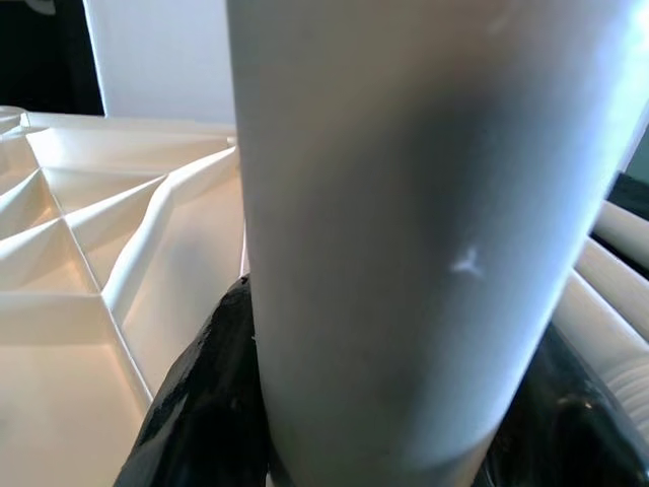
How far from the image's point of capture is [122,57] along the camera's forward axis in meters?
0.566

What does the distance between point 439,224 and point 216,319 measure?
3.9cm

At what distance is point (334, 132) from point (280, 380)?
3.6 cm

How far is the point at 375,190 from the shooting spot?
0.055m

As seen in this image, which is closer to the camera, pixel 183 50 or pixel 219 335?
pixel 219 335

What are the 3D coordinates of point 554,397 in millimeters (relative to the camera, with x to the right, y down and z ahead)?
(31, 22, 56)

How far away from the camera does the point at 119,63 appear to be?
56.8 centimetres

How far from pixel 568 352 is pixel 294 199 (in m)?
0.046

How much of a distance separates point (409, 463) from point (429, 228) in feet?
0.107

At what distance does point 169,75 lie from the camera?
0.578m

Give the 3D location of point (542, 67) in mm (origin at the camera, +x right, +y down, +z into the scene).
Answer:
(26, -20, 48)

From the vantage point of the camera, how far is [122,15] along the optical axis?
544 millimetres

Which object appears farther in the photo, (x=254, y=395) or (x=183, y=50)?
(x=183, y=50)

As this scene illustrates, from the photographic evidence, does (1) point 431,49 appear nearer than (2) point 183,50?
Yes

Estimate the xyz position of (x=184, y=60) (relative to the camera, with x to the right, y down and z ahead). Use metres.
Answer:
(-0.196, -0.248, 0.571)

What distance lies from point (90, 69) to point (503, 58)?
65.7cm

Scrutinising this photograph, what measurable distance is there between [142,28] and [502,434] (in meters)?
0.642

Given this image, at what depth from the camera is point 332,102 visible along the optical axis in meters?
0.052

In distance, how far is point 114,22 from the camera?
54.7cm

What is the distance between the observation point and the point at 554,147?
5.3cm

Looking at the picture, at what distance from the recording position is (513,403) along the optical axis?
0.196 feet
